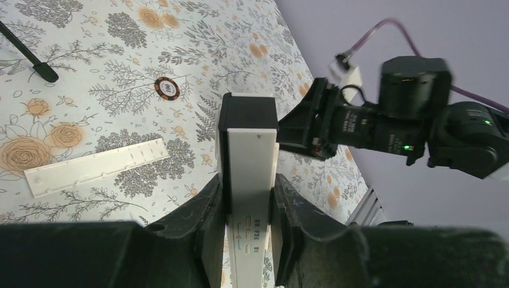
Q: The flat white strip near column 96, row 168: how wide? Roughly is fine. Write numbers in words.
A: Three centimetres.
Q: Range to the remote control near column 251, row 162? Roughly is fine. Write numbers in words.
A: Ten centimetres.
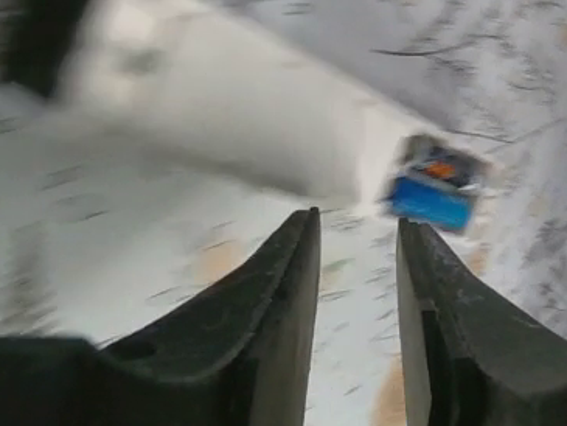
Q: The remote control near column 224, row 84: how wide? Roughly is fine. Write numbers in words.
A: Three centimetres.
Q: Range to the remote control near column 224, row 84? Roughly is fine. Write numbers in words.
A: Thirteen centimetres.
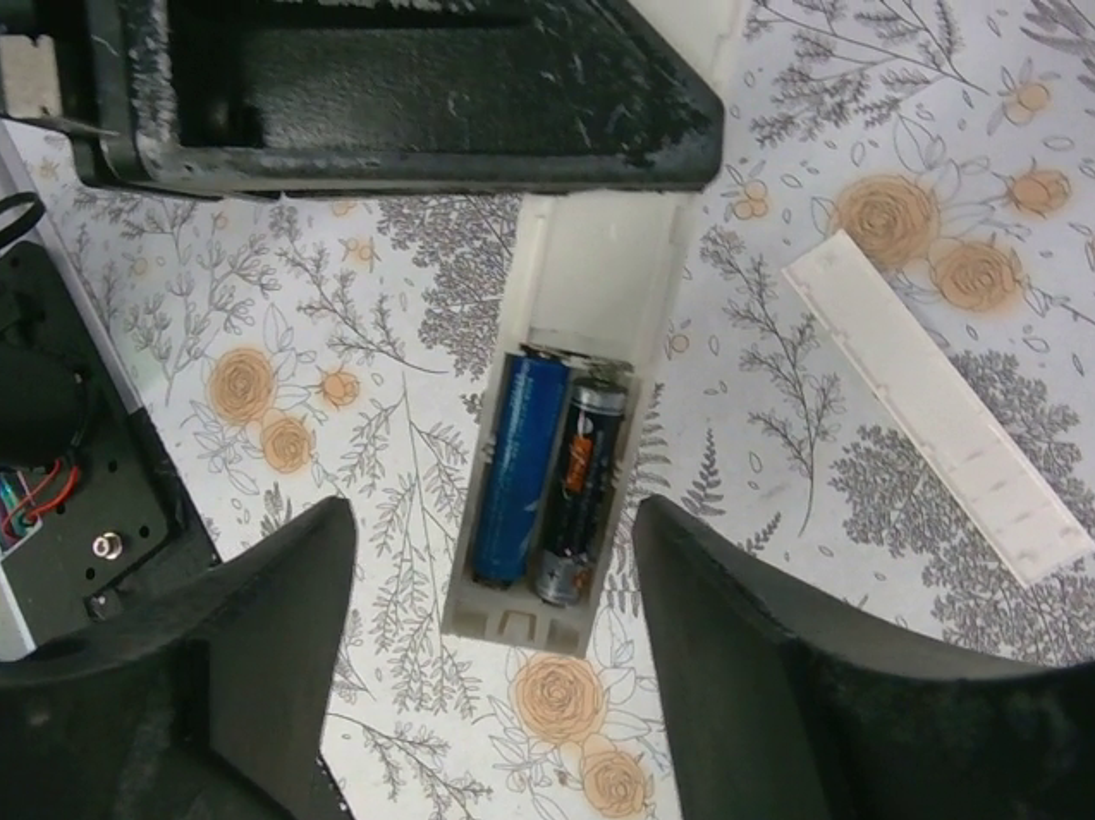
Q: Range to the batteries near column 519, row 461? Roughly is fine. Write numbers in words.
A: Thirteen centimetres.
